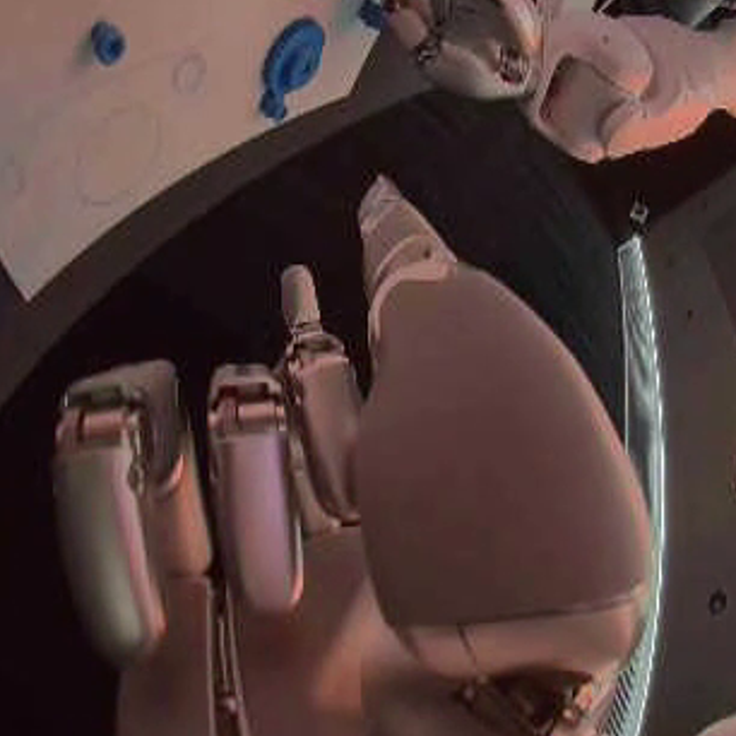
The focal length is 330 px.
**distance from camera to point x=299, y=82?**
23.6 centimeters.

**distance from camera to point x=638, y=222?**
198.5 centimeters.

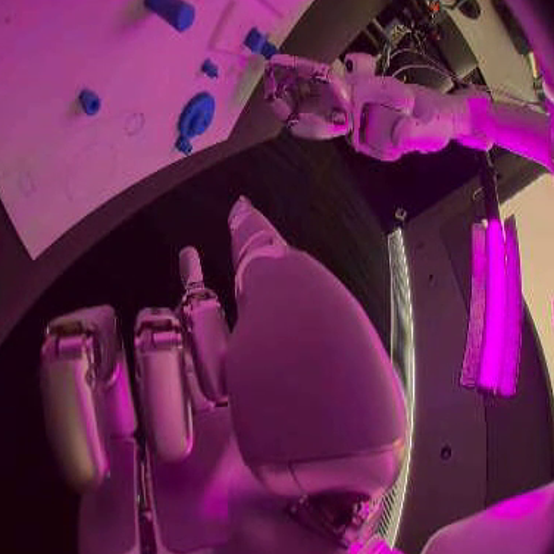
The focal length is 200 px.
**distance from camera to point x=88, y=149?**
11.7 centimeters.

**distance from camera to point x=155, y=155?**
22.3 centimeters.

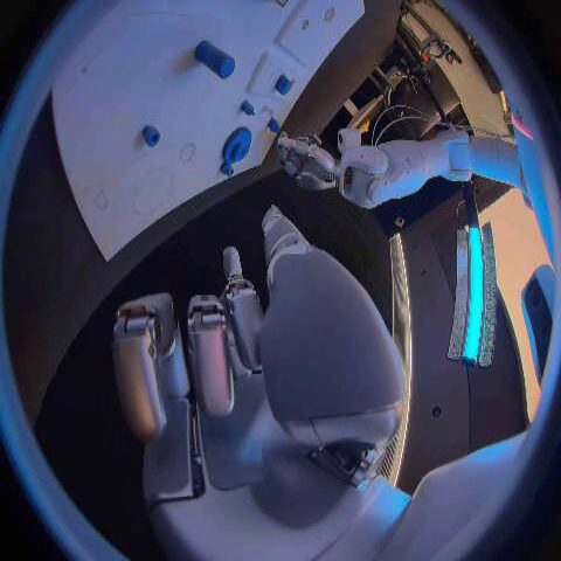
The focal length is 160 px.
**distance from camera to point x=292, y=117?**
31.4 centimeters.

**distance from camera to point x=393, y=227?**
223.7 centimeters.

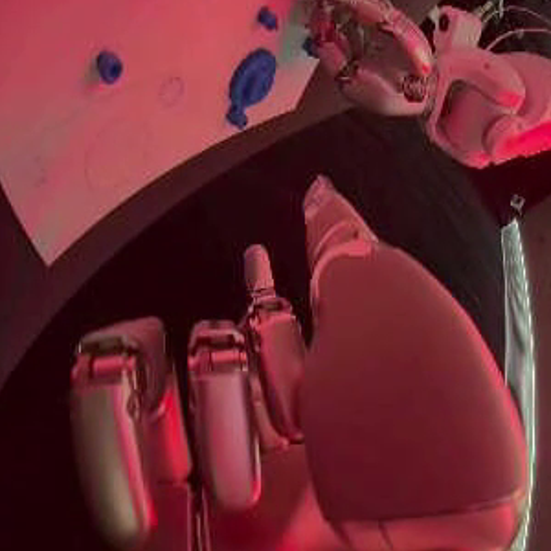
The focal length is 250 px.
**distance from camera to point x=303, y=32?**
25.1 centimeters.

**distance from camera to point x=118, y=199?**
22.9 centimeters.

